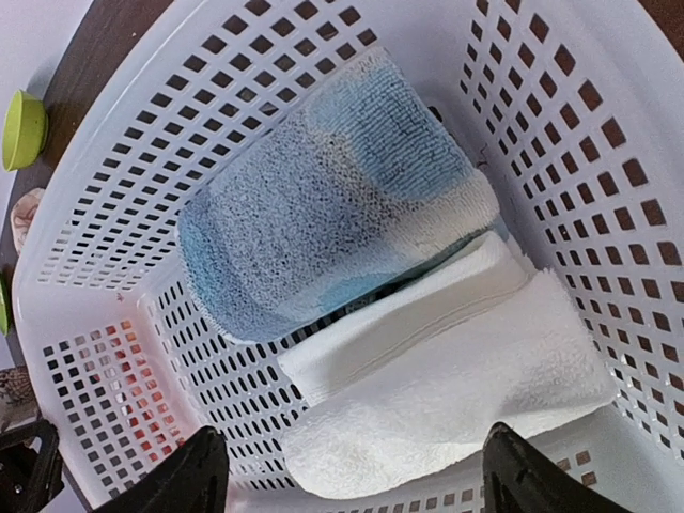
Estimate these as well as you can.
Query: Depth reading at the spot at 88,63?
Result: 12.0 in
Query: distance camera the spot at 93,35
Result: 11.8 in
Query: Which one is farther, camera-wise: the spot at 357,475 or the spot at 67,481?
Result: The spot at 67,481
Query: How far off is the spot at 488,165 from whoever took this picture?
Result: 6.3 in
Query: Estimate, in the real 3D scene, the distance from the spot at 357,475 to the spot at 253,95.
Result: 6.5 in
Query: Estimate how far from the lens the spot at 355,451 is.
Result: 5.0 in
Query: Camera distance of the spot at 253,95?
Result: 5.6 in
